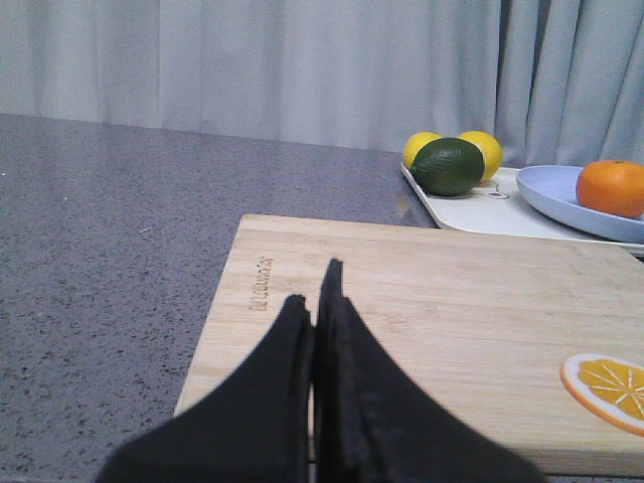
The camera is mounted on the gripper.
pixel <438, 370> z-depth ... 241 millimeters
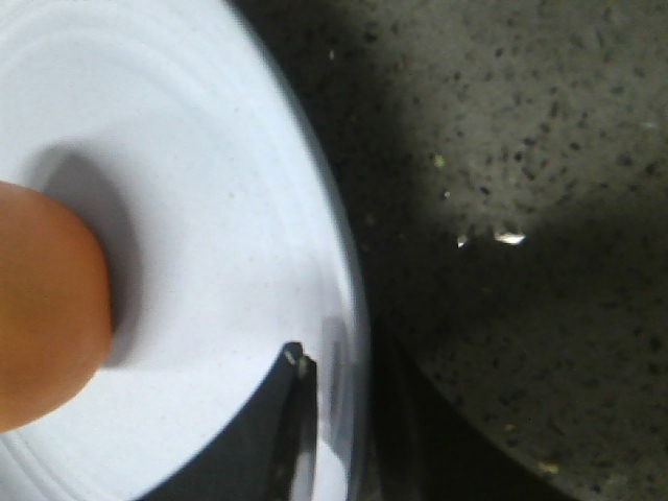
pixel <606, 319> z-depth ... 104 millimeters
